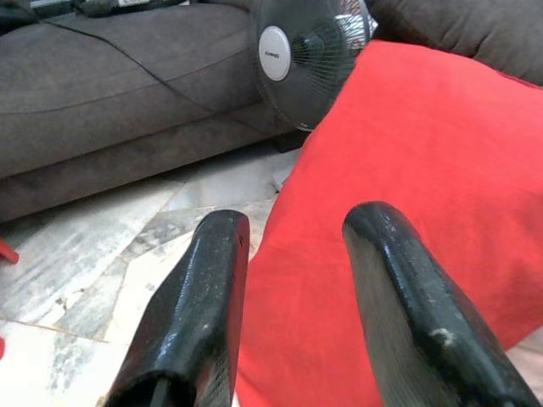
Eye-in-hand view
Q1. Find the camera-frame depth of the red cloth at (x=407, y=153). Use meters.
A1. Approx. 0.370 meters.

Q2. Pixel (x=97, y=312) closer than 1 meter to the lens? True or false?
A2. True.

